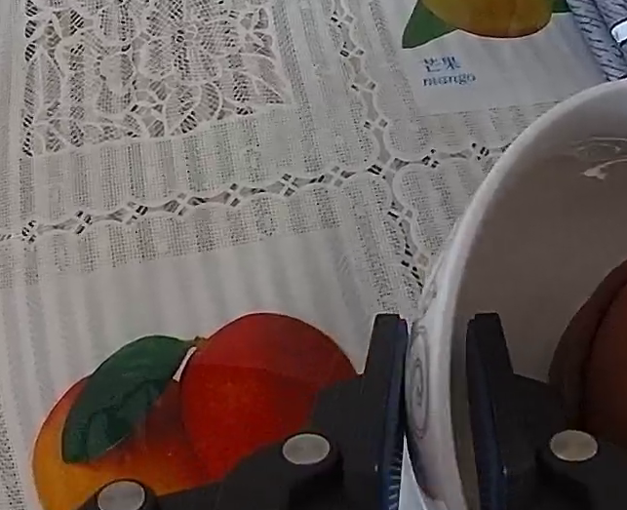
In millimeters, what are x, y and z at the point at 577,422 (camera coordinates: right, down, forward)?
(44, 30, 94)

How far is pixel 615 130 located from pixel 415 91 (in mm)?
71

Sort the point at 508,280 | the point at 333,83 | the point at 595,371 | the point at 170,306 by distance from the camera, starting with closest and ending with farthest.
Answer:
the point at 595,371
the point at 508,280
the point at 170,306
the point at 333,83

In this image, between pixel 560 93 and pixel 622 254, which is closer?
pixel 622 254

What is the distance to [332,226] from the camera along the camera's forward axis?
152 mm

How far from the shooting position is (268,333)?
0.468 feet

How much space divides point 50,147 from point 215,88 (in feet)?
0.163

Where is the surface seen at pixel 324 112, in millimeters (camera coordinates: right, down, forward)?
(2, -39, 162)

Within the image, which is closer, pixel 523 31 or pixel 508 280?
pixel 508 280

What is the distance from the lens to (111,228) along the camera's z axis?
0.147m

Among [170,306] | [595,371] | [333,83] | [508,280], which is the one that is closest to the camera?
[595,371]

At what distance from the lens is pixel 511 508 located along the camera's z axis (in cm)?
7.0

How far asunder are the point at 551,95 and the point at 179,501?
0.155 m

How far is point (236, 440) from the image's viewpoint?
0.135 metres

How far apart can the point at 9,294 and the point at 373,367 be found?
0.098 meters

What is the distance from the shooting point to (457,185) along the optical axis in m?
0.159

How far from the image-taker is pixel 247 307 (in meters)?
0.145

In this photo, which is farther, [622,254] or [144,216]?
[144,216]

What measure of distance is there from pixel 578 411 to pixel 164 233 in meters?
0.104

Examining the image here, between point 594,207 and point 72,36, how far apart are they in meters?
0.152

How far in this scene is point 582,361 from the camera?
9.8cm

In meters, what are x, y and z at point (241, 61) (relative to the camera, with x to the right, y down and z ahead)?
(-0.022, -0.054, 0.165)

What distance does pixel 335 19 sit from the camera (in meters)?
0.172
